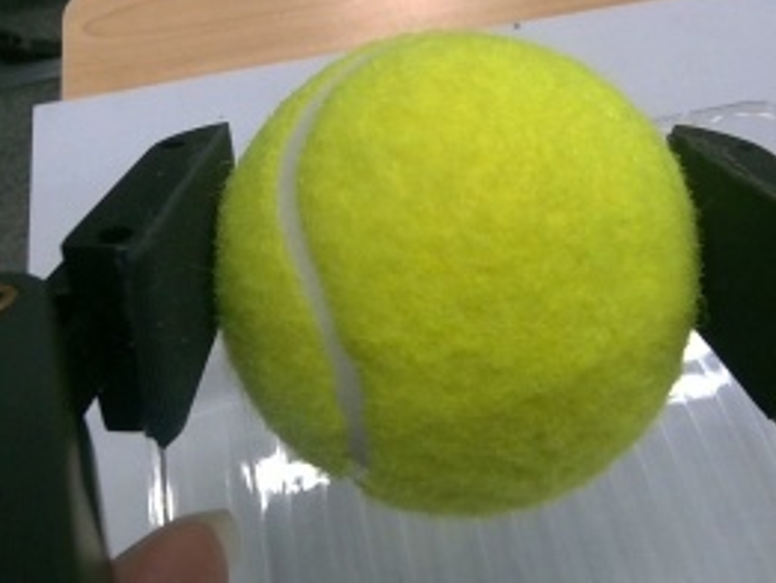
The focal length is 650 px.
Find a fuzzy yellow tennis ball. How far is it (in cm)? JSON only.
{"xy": [456, 275], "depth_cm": 7.7}
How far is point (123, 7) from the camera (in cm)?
32.1
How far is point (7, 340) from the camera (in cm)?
6.8
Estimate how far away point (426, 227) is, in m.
0.078
